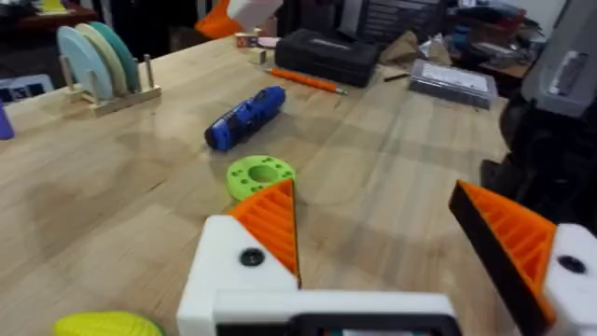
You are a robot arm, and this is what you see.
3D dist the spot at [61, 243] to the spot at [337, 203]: 30.3 centimeters
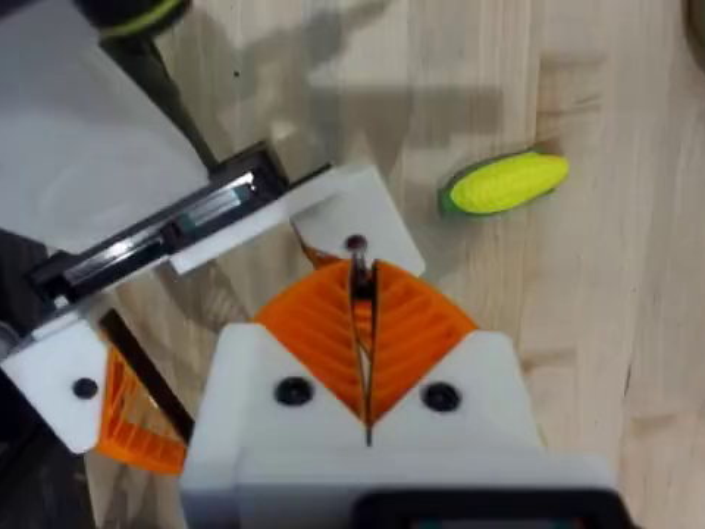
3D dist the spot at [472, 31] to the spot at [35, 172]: 30.5 centimeters
